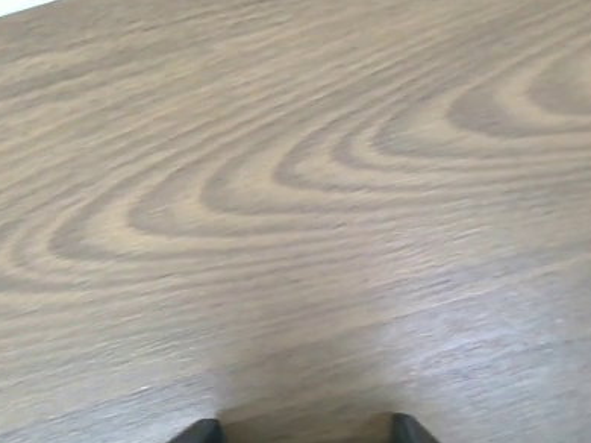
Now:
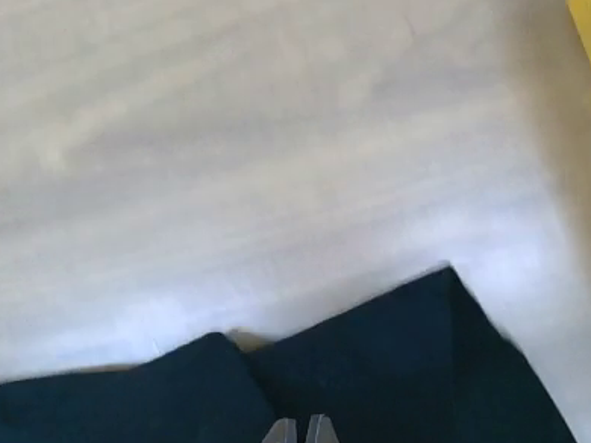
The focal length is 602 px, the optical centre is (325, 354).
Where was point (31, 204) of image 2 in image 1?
out of view
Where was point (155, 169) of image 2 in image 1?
out of view
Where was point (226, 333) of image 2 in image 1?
out of view
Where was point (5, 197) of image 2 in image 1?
out of view
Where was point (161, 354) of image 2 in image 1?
out of view
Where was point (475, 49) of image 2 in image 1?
out of view
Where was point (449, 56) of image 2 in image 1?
out of view
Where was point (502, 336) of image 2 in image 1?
out of view
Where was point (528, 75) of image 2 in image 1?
out of view
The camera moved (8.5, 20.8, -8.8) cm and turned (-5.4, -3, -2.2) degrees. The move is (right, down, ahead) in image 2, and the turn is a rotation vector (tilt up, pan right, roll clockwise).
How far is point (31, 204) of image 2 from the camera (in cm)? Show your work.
Match in image 1: out of view, so can't triangulate
Depth by eye ≈ 25.5 cm
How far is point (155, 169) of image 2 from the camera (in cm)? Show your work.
Match in image 1: out of view, so can't triangulate
Depth by eye ≈ 24.9 cm
